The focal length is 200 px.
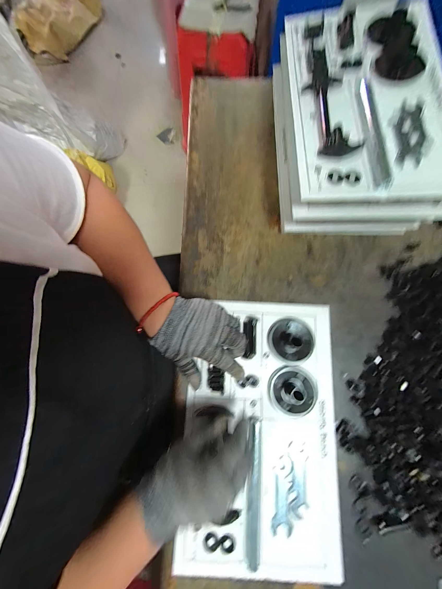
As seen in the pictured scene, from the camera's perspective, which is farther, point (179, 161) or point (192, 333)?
point (179, 161)

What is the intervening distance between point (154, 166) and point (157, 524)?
5.276ft

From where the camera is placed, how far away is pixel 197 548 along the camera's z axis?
272 mm

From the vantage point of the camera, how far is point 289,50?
1.171ft

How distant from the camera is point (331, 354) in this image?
1.069 feet

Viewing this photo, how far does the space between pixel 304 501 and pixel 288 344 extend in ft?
0.712

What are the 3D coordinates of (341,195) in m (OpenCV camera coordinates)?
(0.163, -0.134, 0.269)

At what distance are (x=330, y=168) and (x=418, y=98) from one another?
169 mm

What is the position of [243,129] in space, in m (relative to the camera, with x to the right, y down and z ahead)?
(0.047, -0.345, 0.415)

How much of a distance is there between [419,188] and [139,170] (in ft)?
4.747

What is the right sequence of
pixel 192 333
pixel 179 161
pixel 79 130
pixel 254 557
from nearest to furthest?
1. pixel 192 333
2. pixel 254 557
3. pixel 79 130
4. pixel 179 161

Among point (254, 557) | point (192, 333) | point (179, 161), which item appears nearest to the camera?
point (192, 333)

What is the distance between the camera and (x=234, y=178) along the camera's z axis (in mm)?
390

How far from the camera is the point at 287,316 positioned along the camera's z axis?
33.1 centimetres

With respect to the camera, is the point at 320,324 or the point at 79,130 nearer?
the point at 320,324

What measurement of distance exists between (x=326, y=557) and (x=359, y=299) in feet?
1.211

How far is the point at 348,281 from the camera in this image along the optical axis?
35.2 centimetres

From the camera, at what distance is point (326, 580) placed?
0.865 feet

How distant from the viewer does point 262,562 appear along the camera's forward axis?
0.868 ft

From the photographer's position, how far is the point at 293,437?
0.995ft

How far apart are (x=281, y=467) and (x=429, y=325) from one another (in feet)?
1.017

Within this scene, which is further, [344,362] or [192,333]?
[344,362]

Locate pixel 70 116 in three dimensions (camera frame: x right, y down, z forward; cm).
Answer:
(-71.8, -84.6, 94.7)
